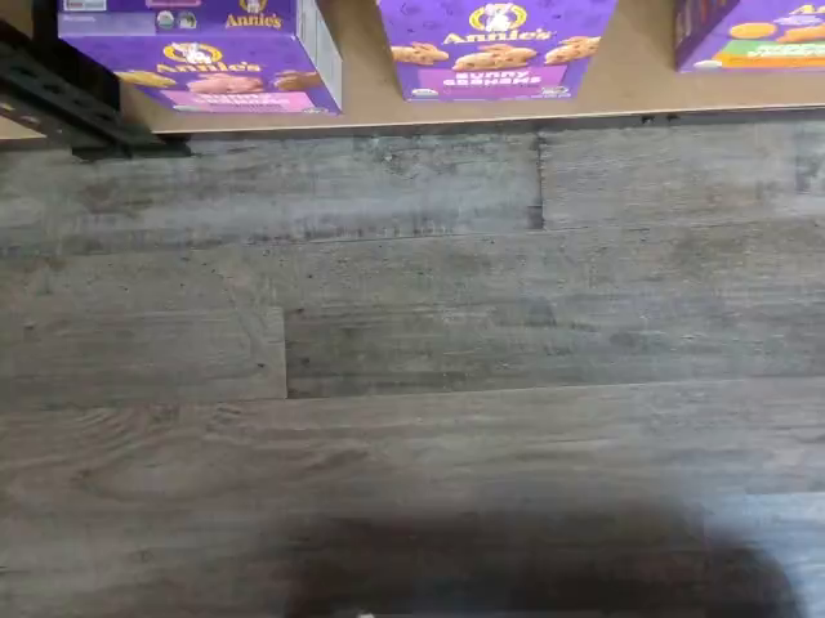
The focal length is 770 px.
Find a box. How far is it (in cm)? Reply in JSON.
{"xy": [195, 58], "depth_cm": 48.1}
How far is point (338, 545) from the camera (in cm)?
70.6
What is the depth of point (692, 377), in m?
0.69
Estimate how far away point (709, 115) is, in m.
0.70
